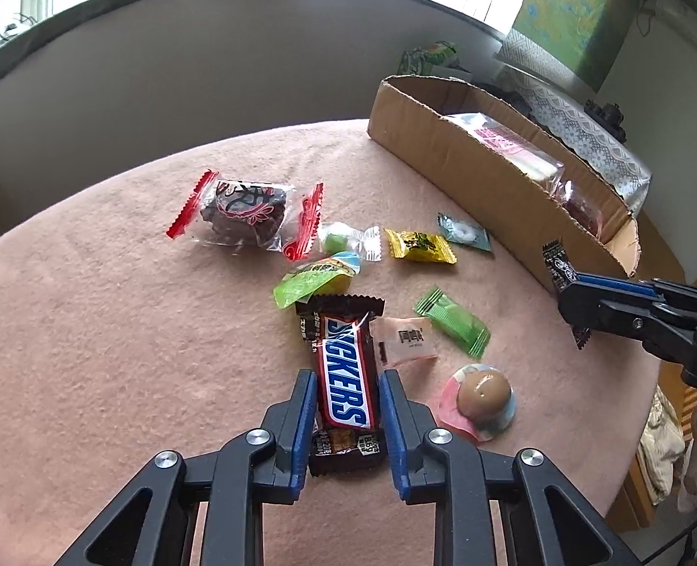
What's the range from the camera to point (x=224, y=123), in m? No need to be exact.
Roughly 0.60m

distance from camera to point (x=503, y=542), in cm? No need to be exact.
Roughly 10cm

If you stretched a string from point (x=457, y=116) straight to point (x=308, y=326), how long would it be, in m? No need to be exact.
Roughly 0.23m

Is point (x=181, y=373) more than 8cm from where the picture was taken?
Yes

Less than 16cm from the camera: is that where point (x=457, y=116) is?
No

